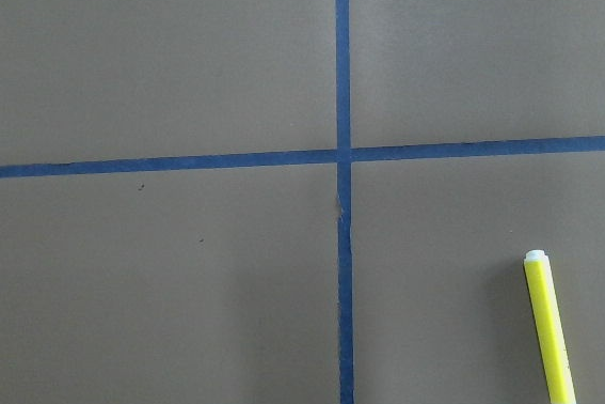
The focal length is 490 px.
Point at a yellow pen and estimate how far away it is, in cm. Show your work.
Position in the image: (553, 355)
Endpoints: (541, 358), (567, 353)
Apparent span = sqrt((567 - 541)^2 + (358 - 353)^2) = 26 px
Real span ≈ 1.7 cm
Depth = focal length * real span / apparent span = 490 * 1.7 / 26 = 32.0 cm
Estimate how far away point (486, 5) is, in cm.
36.1
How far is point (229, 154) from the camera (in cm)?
37.9
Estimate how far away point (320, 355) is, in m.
0.355
